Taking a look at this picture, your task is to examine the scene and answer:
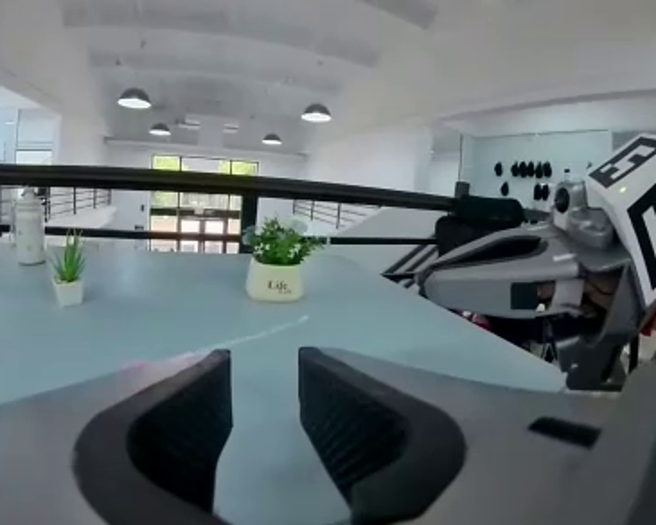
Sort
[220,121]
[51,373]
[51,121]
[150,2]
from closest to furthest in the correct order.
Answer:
[51,373] → [150,2] → [51,121] → [220,121]

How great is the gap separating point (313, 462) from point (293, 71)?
557.6cm

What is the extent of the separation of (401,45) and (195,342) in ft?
17.053

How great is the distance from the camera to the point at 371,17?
3.083 metres

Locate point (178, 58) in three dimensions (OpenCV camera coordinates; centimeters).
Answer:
(-248.6, -360.6, 346.5)

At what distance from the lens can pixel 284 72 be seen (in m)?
4.371

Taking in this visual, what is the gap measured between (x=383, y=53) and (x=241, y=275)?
5.044 metres

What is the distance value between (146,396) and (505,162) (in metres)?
5.938

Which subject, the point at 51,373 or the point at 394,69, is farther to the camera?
the point at 394,69

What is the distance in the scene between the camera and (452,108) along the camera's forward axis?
3586 mm

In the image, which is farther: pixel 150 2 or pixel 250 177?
pixel 150 2

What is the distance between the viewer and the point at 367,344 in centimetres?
45.0

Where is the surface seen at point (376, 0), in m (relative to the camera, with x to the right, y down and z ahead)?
(0.863, -3.428, 2.735)

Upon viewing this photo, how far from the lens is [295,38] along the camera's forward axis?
11.406 ft

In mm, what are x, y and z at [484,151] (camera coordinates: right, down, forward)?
(3129, -2026, 4889)

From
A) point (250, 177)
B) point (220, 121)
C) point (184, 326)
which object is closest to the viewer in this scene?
point (184, 326)

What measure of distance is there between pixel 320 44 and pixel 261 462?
507.7 centimetres

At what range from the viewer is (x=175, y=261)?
681mm

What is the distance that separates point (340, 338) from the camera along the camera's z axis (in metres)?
0.457

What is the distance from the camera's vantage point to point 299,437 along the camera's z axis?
0.254m

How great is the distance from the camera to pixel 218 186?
83.8cm

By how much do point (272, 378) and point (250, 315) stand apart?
16.8cm

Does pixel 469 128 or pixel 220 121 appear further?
pixel 220 121
